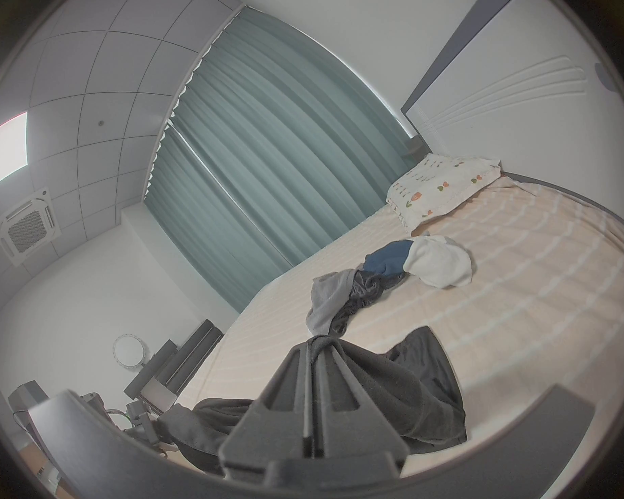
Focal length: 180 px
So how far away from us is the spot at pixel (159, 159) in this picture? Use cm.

Its depth is about 184.9 cm.

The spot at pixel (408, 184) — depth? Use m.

0.822 m, roughly.

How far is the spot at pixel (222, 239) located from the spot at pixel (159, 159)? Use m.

Approximately 1.601 m.

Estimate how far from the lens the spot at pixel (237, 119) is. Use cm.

Maybe 141.4 cm.

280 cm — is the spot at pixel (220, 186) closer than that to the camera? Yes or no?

Yes.

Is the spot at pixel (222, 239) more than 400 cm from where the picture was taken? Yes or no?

No.

